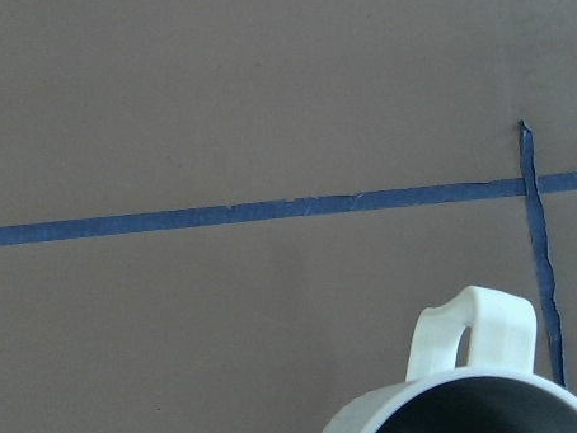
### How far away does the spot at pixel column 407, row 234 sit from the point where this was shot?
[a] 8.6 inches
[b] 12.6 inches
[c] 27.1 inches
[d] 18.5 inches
[b]

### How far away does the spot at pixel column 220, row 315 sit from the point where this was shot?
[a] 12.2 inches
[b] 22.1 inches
[a]

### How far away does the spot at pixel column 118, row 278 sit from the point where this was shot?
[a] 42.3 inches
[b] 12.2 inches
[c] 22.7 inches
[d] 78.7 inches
[b]

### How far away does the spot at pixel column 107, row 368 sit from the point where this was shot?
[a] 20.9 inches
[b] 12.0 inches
[b]

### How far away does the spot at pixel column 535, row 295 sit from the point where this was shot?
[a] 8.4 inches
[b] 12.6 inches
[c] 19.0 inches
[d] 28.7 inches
[b]

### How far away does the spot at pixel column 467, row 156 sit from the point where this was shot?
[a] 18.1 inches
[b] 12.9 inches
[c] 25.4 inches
[b]

